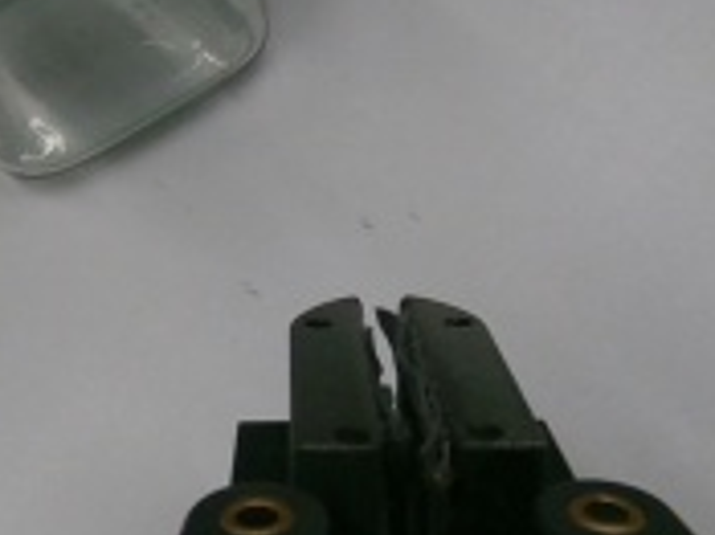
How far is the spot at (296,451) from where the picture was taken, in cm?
Approximately 7.5 centimetres.
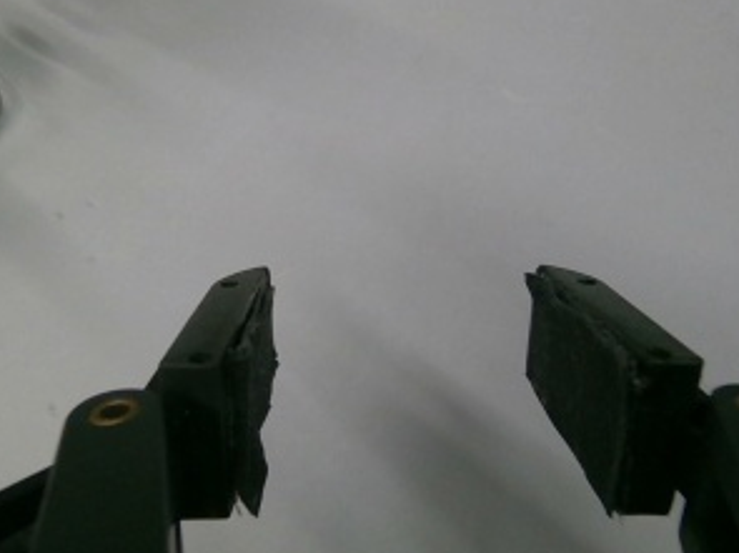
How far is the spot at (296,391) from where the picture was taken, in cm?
Approximately 13.9 centimetres.
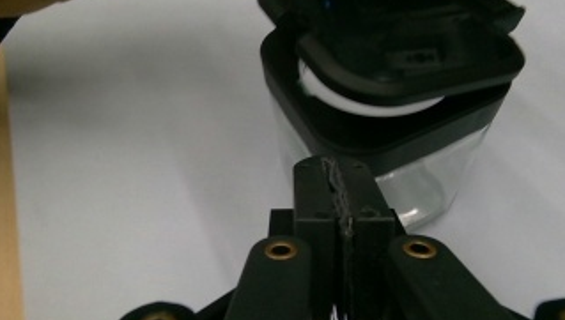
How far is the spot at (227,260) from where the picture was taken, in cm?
Approximately 18.5 centimetres.
